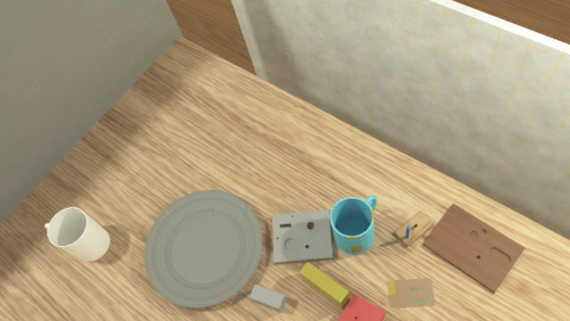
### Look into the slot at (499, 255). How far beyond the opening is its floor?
0.4 cm

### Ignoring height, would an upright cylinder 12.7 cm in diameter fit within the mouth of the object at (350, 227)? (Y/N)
N

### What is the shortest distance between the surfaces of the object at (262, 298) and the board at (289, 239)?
5.8 cm

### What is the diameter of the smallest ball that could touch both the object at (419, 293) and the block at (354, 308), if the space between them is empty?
1.9 cm

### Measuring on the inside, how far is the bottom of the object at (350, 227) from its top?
10.4 cm

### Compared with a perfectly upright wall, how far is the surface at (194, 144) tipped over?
90°

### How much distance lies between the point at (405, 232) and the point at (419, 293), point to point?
12.5 cm

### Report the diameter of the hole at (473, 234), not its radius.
1.6 cm

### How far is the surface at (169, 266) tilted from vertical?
74°

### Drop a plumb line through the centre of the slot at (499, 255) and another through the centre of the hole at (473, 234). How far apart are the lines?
6.2 cm

